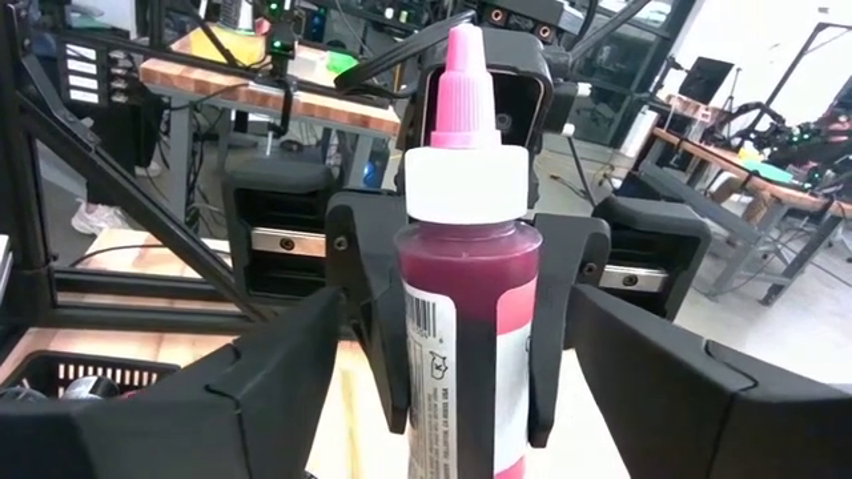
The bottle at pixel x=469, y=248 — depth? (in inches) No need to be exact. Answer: 4 in.
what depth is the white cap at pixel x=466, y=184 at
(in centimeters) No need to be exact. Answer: 9 cm.
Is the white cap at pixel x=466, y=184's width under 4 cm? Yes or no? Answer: Yes.
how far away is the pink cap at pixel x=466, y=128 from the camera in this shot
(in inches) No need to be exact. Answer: 4 in.
